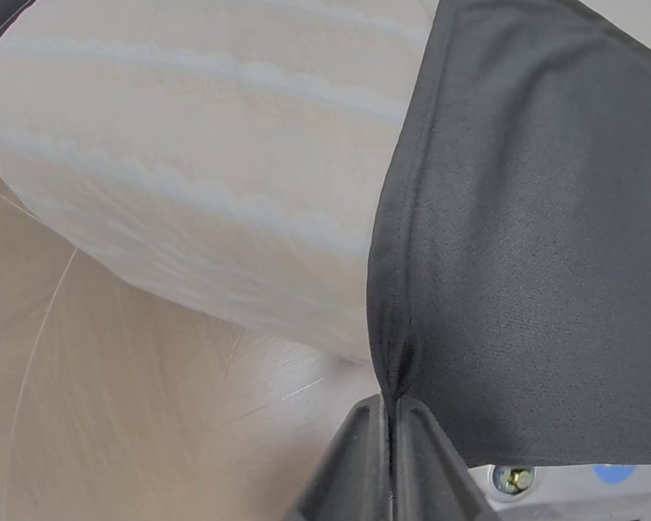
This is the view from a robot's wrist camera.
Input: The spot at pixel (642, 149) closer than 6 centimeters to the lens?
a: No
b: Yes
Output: a
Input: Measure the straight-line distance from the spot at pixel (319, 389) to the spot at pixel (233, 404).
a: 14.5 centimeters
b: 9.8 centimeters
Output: a
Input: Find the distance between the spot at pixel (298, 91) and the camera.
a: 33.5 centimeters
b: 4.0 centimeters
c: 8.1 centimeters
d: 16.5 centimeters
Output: d
